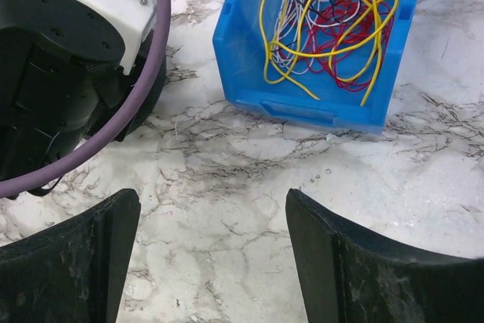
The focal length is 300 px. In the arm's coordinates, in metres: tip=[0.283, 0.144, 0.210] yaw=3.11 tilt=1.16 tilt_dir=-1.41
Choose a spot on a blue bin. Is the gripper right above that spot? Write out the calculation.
Blue bin: pixel (304, 106)
Going straight down, the gripper lands at: (291, 216)
Offset right in the image: about 0.030 m
Offset up in the image: about 0.096 m
Image right, in the arm's axes = (cos(yaw), sin(yaw)) = (cos(3.11), sin(3.11)) = (-1.000, 0.032)
Image up, in the arm's axes = (-sin(yaw), cos(yaw)) = (-0.032, -1.000)
Move = offset right * image right + offset up * image up = 0.030 * (-1.000, 0.032) + 0.096 * (-0.032, -1.000) = (-0.033, -0.095) m
Target = tip + move = (0.283, 0.144) + (-0.033, -0.095) = (0.250, 0.049) m
Length of the move = sqrt((-0.033)^2 + (-0.095)^2) = 0.101 m
Lined up (within 0.02 m)? 0.101 >= 0.02, so no
